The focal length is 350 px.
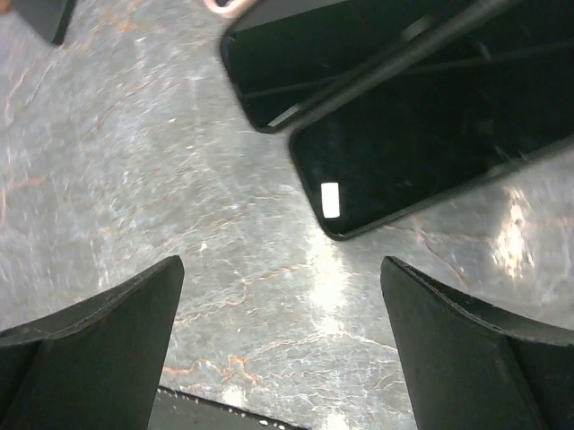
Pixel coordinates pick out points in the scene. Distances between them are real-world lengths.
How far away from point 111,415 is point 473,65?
199 mm

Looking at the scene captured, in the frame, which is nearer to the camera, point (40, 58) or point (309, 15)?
point (309, 15)

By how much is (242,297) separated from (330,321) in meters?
0.066

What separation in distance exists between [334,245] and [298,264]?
0.028m

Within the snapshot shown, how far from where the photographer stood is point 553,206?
166 mm

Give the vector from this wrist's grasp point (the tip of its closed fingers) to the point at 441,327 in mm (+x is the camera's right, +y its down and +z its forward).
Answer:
(43, 9, -57)

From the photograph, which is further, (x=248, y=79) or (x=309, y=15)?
(x=248, y=79)

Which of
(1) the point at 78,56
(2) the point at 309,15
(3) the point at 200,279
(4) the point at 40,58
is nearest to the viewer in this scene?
(2) the point at 309,15

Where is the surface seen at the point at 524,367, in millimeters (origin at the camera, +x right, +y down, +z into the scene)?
(42, 27, 60)

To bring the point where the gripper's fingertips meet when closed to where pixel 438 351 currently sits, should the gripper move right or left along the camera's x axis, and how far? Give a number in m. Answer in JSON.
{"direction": "right", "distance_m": 0.044}

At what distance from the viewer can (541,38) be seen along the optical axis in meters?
0.155

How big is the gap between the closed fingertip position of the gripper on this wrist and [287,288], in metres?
0.090

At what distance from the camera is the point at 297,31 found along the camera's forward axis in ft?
0.663

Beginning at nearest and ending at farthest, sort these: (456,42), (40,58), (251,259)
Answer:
(456,42), (251,259), (40,58)

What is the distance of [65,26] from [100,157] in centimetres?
11.6

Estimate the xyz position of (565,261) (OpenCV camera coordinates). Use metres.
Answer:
(0.135, 0.022, 0.167)

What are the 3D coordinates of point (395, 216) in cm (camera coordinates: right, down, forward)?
(5.9, 0.0, 19.0)

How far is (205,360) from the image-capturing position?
0.272m

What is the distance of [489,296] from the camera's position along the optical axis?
18.2cm

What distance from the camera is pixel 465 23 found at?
16.6 centimetres

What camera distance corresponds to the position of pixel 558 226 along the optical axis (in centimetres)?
16.6

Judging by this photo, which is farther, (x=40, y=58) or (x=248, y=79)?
(x=40, y=58)

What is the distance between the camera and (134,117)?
0.910 ft

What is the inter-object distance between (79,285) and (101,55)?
0.685 feet

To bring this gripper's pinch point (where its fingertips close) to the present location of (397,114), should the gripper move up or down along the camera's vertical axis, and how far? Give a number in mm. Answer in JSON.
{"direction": "up", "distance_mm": 74}

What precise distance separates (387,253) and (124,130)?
0.742 ft

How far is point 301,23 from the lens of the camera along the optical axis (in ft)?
0.657
